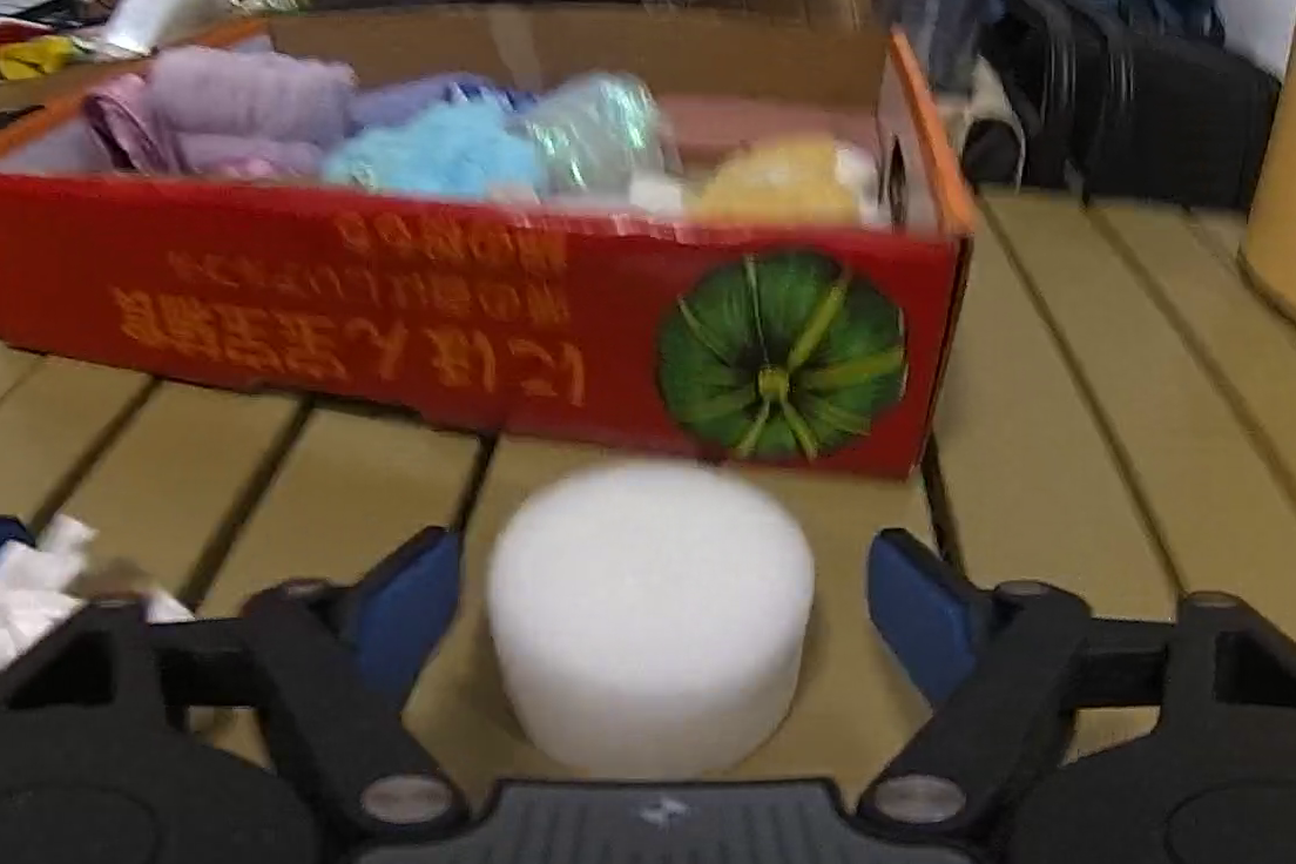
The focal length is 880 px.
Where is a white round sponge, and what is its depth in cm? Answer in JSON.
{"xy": [648, 595], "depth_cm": 14.1}
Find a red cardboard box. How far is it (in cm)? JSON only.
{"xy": [771, 345], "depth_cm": 19.6}
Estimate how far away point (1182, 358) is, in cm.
27.0
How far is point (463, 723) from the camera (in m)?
0.153
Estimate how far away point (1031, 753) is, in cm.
6.5
